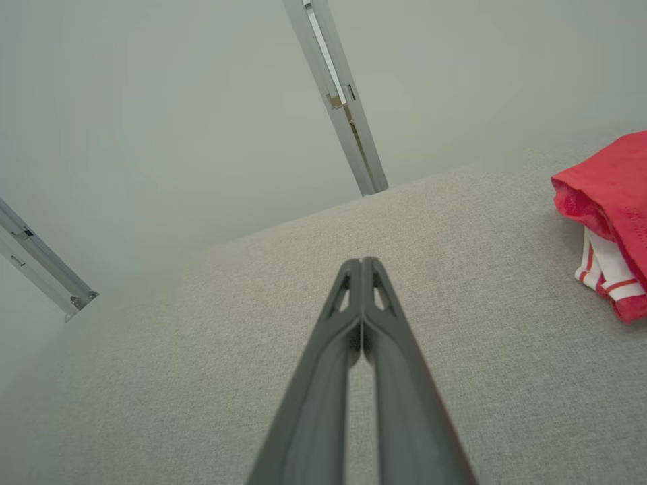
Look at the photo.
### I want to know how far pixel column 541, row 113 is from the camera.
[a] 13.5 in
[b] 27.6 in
[b]

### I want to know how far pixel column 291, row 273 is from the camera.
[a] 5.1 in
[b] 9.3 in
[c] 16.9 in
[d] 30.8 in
[c]

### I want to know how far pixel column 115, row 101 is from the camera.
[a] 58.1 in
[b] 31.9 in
[b]

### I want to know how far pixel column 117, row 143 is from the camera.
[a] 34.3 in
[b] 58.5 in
[a]

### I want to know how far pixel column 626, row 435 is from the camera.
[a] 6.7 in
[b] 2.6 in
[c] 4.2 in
[a]

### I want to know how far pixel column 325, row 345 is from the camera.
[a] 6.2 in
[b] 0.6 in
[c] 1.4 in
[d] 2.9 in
[d]

